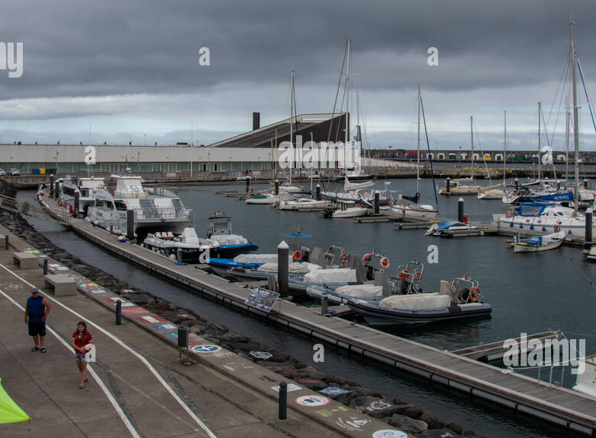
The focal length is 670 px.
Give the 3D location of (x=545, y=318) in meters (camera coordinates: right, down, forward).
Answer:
(12.36, 4.96, 33.50)

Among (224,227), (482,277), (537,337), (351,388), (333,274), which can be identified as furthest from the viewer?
(224,227)

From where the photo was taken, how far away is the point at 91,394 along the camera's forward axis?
1569 cm

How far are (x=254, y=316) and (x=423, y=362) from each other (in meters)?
11.4

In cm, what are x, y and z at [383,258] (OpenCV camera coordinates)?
(464, 212, 3658)

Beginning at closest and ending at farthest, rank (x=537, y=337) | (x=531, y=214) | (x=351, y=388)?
(x=351, y=388) → (x=537, y=337) → (x=531, y=214)

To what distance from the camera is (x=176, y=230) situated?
61.2 meters

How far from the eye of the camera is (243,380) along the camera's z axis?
17360 millimetres

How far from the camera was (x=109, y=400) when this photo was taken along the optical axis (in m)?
15.3

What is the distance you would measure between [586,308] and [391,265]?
52.9 feet

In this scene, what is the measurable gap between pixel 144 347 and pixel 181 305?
14892mm

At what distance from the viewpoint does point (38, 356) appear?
18559 millimetres

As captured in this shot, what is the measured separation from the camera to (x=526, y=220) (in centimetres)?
6592

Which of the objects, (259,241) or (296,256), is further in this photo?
(259,241)

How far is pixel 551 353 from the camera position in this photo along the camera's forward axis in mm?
26115

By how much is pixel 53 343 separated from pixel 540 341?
18.0 meters

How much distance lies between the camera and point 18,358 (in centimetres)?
1831

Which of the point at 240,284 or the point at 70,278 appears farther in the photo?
the point at 240,284

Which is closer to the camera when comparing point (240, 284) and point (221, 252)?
point (240, 284)

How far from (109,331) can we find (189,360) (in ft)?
14.9

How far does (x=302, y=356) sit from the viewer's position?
2636 centimetres

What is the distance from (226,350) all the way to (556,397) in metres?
9.74

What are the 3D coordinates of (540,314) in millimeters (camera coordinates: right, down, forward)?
(12461, 4898, 34404)
